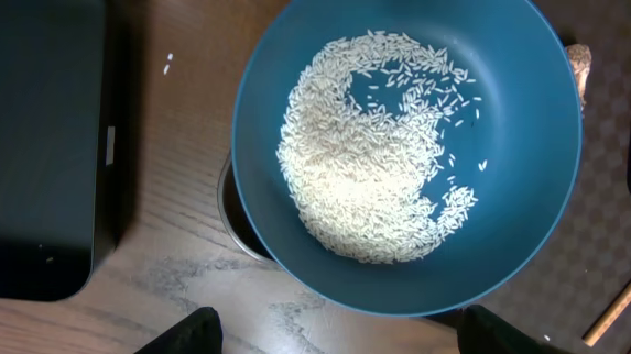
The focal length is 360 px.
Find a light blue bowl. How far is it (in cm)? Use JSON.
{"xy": [496, 33], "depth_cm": 21.6}
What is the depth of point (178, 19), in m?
0.222
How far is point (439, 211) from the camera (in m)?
0.253
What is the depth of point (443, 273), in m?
0.240
